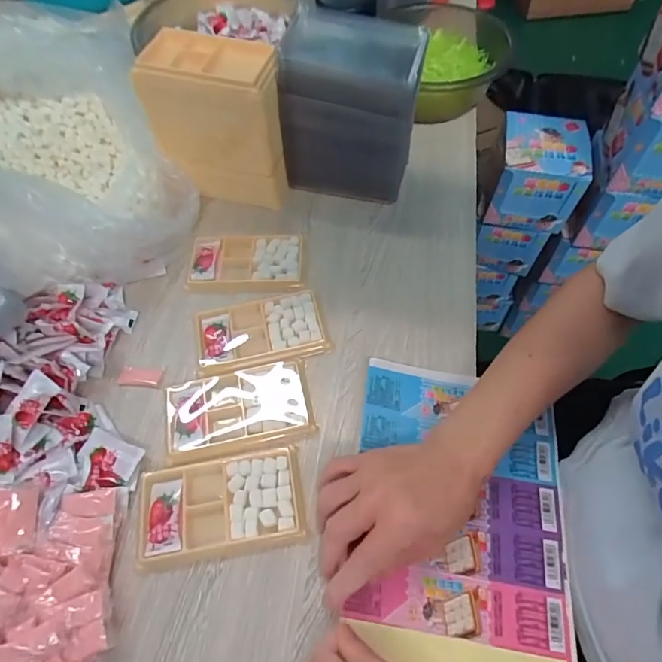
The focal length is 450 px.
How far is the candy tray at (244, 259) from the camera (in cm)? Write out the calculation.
Edge pixels: (190, 262), (302, 262)
True size ≈ 12.6 cm
Size in pixels = 302 - 190 = 112 px
Depth = focal length * true size / size in pixels = 450 * 12.6 / 112 = 50.6 cm
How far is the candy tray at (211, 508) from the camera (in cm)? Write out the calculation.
Edge pixels: (139, 524), (302, 492)
True size ≈ 13.7 cm
Size in pixels = sqrt((302 - 139)^2 + (524 - 492)^2) = 166 px
Depth = focal length * true size / size in pixels = 450 * 13.7 / 166 = 37.1 cm
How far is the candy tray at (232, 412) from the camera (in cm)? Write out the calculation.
Edge pixels: (166, 427), (309, 396)
True size ≈ 13.5 cm
Size in pixels = sqrt((309 - 166)^2 + (427 - 396)^2) = 146 px
Depth = focal length * true size / size in pixels = 450 * 13.5 / 146 = 41.6 cm
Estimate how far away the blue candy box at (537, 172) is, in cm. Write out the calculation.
Edge pixels: (555, 116), (531, 229)
True size ≈ 21.5 cm
Size in pixels = sqrt((555 - 531)^2 + (229 - 116)^2) = 116 px
Depth = focal length * true size / size in pixels = 450 * 21.5 / 116 = 83.4 cm
